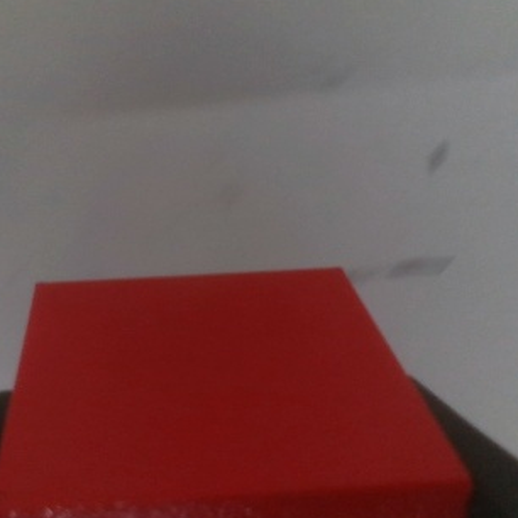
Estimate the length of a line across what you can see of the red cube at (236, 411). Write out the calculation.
Real span ~ 5.3 cm
Edge pixels: (9, 411), (429, 411)
Span in the image = 429 - 9 = 420 px
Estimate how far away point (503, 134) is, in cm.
19.3
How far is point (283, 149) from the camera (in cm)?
18.4
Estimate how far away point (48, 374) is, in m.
0.095
